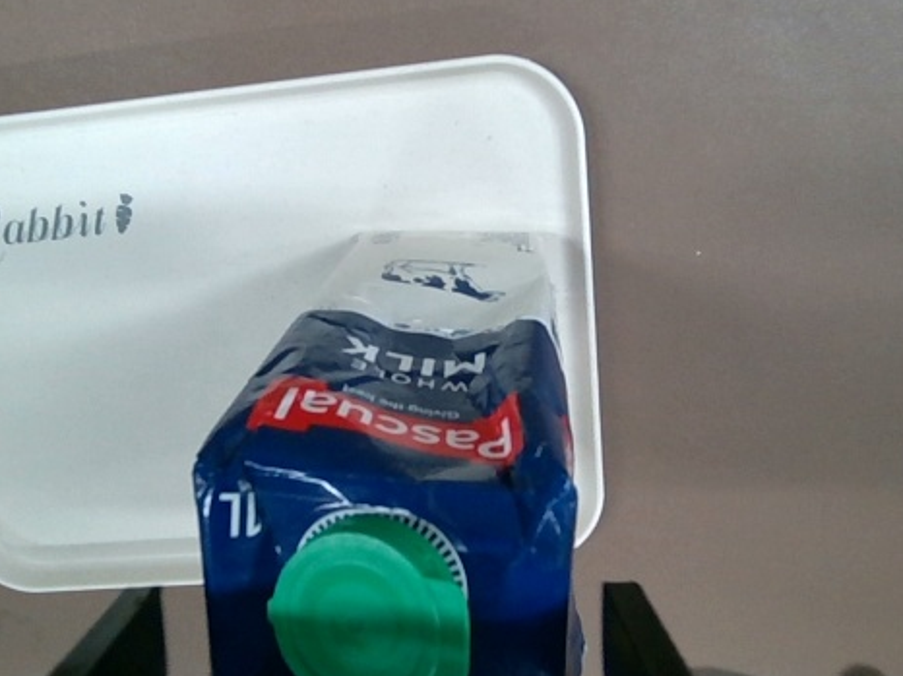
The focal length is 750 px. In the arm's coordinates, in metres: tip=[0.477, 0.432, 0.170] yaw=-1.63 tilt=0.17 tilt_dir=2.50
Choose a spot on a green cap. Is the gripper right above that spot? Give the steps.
Green cap: at (371, 620)
Spot straight below the gripper: (383, 597)
Gap right in the picture ~ 0.004 m
Gap up in the picture ~ 0.021 m (measured in the arm's xy plane; from this camera angle, the point appears below the landing spot)
Picture right, in the arm's axes = (cos(yaw), sin(yaw)) = (cos(-1.63), sin(-1.63)) = (-0.059, -0.998)
Picture up, in the arm's axes = (-sin(yaw), cos(yaw)) = (0.998, -0.059)
Move = gap right * picture right + gap up * picture up = 0.004 * (-0.059, -0.998) + 0.021 * (0.998, -0.059) = (0.021, -0.005) m
New position = tip + move = (0.477, 0.432) + (0.021, -0.005) = (0.498, 0.427) m
Length of the move = sqrt(0.021**2 + (-0.005)**2) = 0.022 m
Lined up (within 0.02 m)? 0.022 >= 0.02, so no
